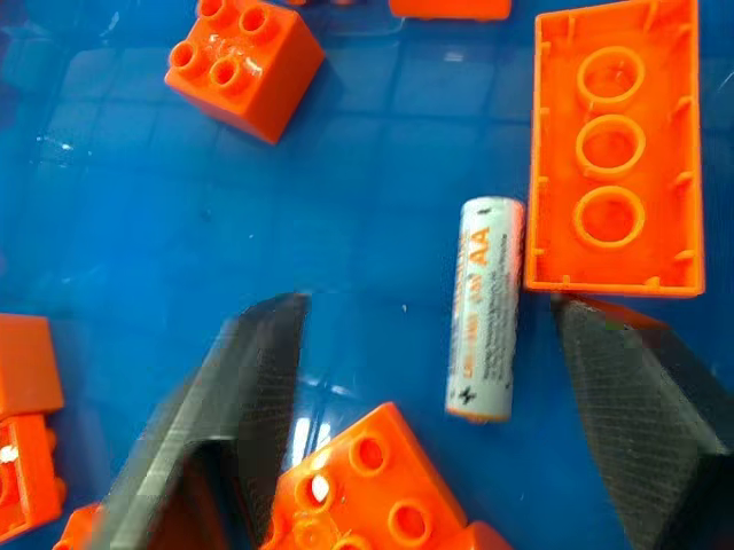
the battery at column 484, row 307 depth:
99 mm
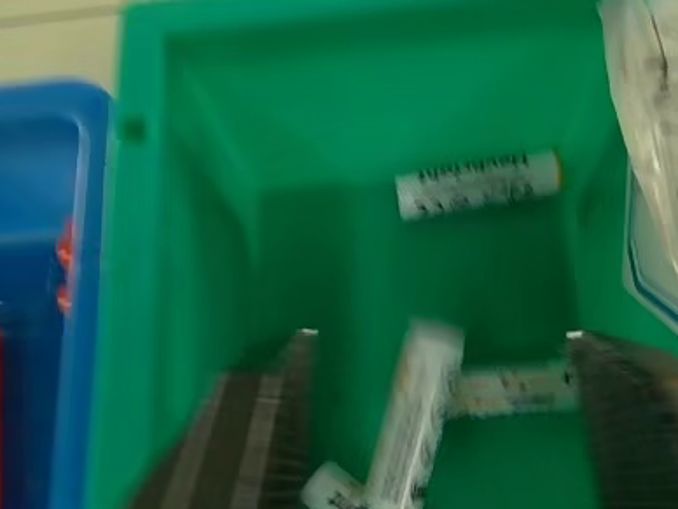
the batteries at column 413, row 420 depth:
185 mm
